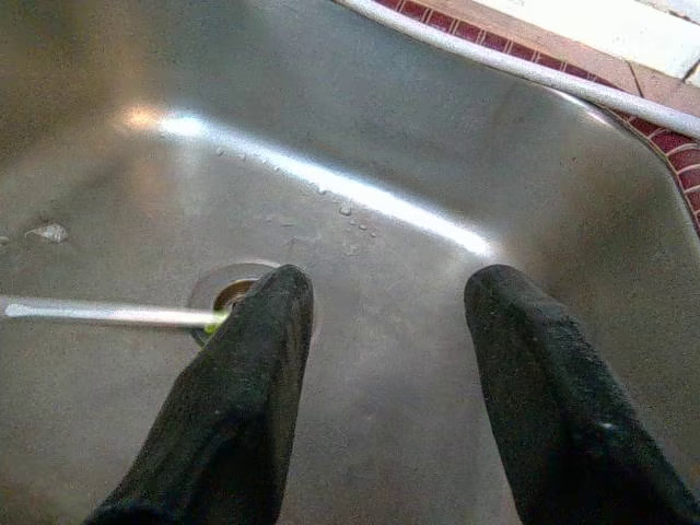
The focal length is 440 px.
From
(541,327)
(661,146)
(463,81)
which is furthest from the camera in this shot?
(463,81)

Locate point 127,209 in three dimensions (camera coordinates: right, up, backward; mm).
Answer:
(-163, 36, -326)

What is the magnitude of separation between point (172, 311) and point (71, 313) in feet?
0.187

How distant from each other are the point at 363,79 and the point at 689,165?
8.23 inches

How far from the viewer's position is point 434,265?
1.191 ft

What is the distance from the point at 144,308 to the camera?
0.912 feet

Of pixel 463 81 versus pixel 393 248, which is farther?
pixel 393 248

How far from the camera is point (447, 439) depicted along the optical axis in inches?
10.53

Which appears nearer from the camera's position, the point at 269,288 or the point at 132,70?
the point at 269,288

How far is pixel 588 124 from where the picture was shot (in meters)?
0.277

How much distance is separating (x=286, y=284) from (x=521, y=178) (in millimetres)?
275

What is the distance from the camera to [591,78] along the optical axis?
0.289m

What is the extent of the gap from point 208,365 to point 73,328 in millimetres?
245

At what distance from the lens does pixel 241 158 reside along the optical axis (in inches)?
14.97

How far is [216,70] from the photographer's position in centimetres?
34.7

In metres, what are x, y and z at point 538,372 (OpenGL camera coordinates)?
(0.028, -0.017, -0.064)

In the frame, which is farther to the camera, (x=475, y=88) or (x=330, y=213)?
(x=330, y=213)

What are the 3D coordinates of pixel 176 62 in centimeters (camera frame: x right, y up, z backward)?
(-13.5, 15.5, -34.6)

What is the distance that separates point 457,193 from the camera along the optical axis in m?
0.353

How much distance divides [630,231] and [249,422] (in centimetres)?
25.9

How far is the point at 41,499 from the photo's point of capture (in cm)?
21.4

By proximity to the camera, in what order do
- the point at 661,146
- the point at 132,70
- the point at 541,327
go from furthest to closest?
the point at 132,70
the point at 661,146
the point at 541,327

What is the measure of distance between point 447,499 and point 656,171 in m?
0.219
